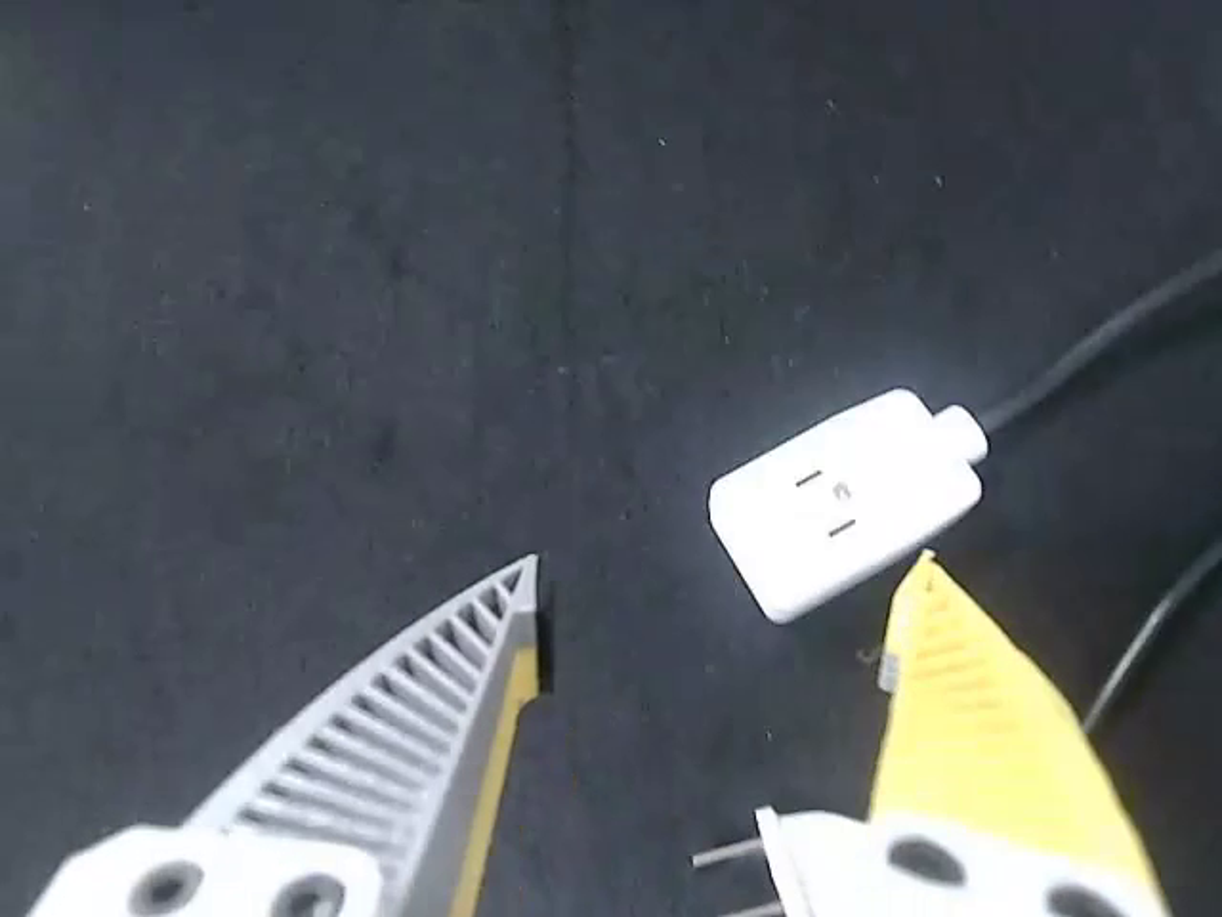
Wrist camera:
A ruler laid along the rounded white socket would read about 58 mm.
The camera's distance to the rounded white socket comes out to 179 mm.
To fit around the rounded white socket, the fingers should spread 32 mm.
